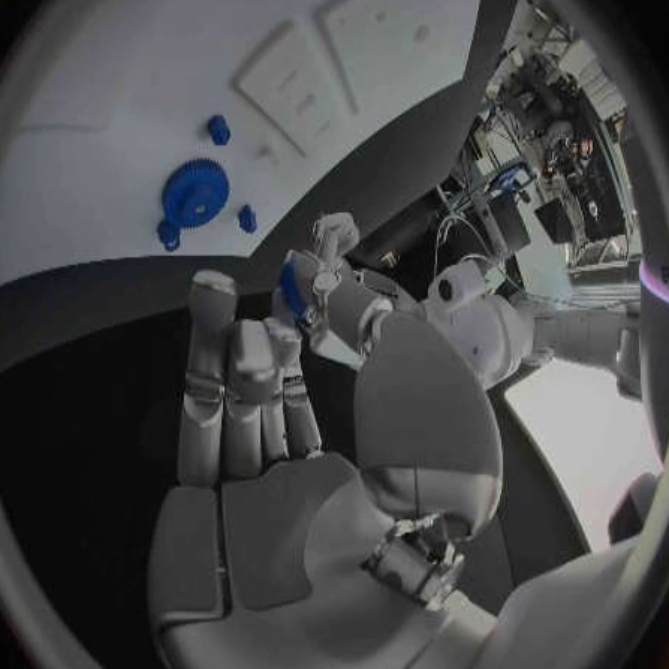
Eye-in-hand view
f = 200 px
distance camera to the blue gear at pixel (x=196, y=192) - 12.3 cm
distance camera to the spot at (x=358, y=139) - 20.6 cm
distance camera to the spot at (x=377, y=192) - 38.3 cm
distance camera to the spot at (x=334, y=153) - 20.8 cm
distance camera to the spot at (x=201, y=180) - 12.1 cm
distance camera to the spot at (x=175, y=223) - 13.5 cm
